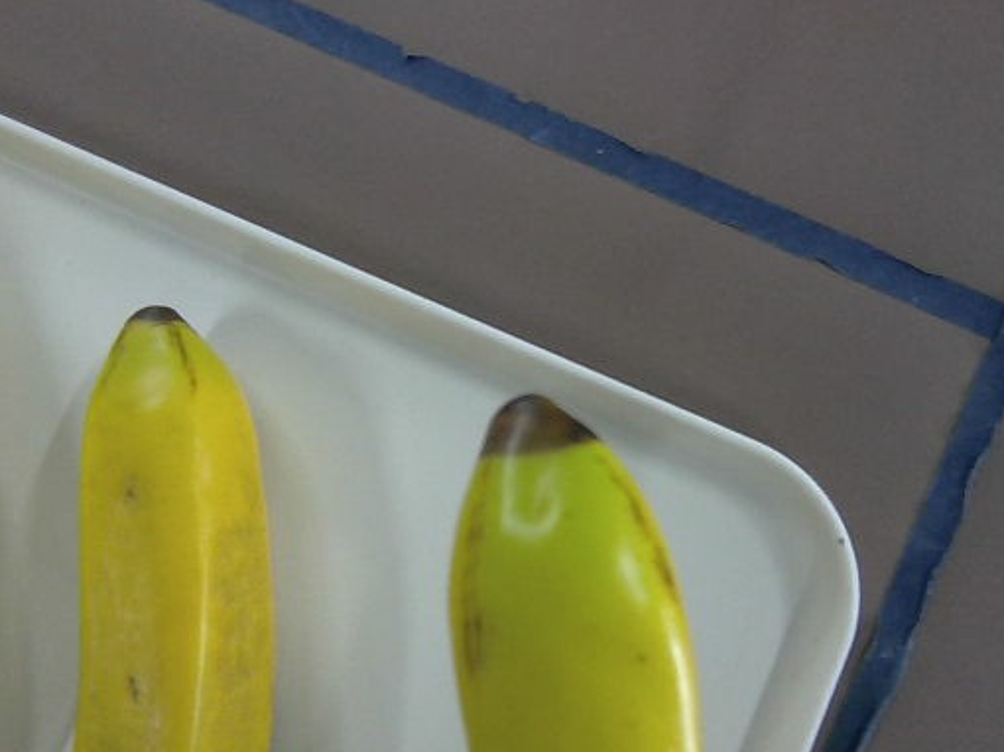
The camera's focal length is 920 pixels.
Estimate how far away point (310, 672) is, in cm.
21.6
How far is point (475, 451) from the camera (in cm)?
22.0
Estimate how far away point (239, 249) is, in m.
0.229
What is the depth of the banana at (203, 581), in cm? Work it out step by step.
True size ~ 3.8 cm
Edges: (82, 574), (270, 586)
Size in pixels = sqrt((270 - 82)**2 + (586 - 574)**2) = 188 px
Depth = focal length * true size / size in pixels = 920 * 3.8 / 188 = 18.6 cm
